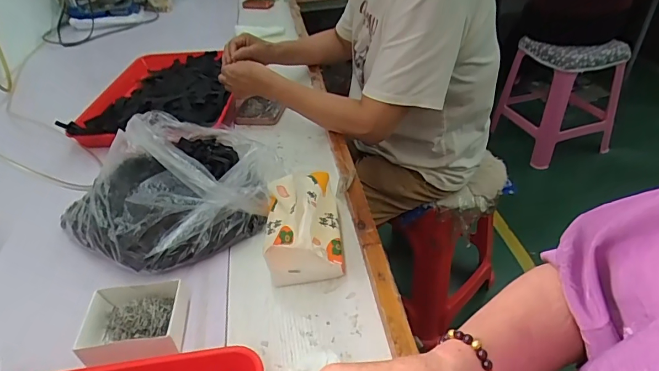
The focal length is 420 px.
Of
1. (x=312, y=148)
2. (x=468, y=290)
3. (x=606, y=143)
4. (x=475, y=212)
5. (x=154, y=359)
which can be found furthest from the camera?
(x=606, y=143)

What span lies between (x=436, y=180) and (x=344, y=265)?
1.356 ft

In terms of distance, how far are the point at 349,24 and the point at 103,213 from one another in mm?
658

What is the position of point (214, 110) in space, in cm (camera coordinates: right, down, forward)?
(-23.7, -15.4, 86.9)

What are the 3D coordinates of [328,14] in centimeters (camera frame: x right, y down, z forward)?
(-0.3, -68.9, 169.6)

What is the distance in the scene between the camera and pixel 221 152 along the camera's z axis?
685 mm

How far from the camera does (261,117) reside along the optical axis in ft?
2.753

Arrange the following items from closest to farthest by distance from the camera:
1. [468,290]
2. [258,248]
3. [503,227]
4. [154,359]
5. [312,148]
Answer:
[154,359]
[258,248]
[312,148]
[468,290]
[503,227]

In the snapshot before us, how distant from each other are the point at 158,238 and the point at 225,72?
369 mm

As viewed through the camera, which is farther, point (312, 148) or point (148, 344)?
point (312, 148)

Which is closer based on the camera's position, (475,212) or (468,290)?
(475,212)

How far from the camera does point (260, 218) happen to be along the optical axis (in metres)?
0.596

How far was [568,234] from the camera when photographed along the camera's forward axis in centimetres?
37.1

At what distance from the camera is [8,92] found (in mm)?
1009

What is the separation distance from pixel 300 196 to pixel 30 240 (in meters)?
0.412

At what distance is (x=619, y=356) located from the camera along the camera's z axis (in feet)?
0.905

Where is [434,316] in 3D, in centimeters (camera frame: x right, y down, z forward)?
(27.4, 34.4, 110.7)

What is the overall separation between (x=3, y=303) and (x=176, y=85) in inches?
21.72

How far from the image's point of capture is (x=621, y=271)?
31.3 cm

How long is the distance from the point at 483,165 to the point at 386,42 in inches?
17.41

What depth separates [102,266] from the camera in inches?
22.78

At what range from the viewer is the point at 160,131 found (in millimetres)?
708

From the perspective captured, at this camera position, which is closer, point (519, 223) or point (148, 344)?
point (148, 344)
